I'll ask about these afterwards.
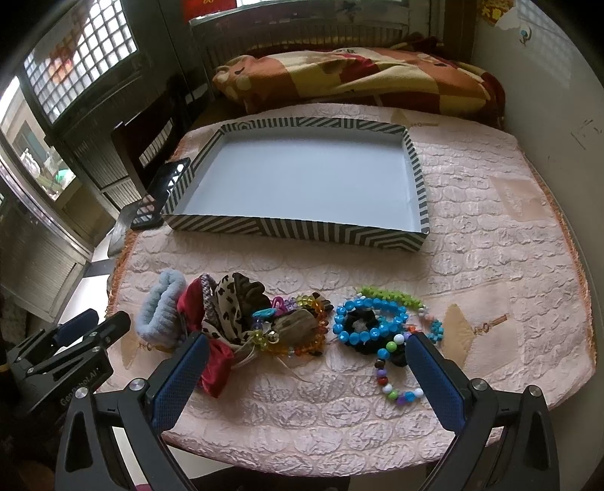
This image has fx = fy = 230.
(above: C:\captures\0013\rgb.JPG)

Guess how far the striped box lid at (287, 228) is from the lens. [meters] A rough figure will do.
0.24
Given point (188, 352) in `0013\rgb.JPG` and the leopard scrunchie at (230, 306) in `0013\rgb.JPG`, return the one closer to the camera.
point (188, 352) in `0013\rgb.JPG`
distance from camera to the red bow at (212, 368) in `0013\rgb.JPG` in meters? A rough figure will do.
0.16
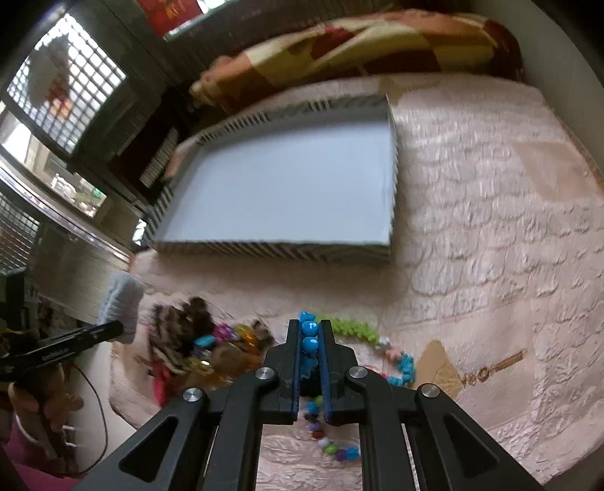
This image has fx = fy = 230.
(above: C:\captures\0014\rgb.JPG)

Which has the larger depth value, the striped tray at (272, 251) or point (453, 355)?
striped tray at (272, 251)
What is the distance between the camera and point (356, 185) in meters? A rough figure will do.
0.22
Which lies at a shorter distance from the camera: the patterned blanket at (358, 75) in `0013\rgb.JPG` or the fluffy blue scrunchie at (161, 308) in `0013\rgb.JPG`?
fluffy blue scrunchie
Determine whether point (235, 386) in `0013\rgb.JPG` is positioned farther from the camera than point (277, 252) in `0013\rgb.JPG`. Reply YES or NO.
NO
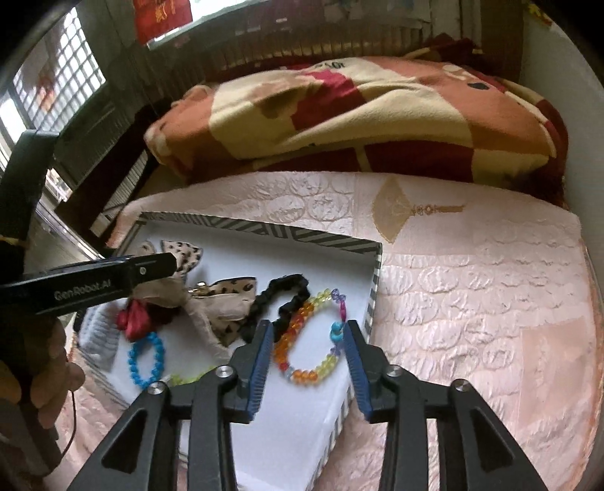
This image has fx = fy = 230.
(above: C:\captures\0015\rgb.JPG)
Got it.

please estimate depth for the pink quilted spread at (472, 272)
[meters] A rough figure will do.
0.19
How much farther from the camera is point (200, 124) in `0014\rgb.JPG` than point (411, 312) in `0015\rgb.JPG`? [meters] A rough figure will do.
0.31
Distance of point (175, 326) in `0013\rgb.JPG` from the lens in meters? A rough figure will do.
0.20
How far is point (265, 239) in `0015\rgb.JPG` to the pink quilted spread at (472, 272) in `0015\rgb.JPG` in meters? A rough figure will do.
0.21
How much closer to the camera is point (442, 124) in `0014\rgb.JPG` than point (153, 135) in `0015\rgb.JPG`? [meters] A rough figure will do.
0.04
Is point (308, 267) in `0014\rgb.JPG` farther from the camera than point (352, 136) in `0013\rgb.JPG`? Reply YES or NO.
NO
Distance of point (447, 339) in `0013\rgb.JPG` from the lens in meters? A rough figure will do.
0.19
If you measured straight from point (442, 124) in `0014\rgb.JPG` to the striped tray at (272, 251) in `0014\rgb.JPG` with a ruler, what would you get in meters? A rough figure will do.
0.27
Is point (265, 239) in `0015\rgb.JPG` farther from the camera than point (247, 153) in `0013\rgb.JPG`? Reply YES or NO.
NO
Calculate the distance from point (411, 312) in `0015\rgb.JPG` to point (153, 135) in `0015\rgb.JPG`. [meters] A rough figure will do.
0.40
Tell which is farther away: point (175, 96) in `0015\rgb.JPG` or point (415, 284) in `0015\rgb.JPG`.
point (175, 96) in `0015\rgb.JPG`
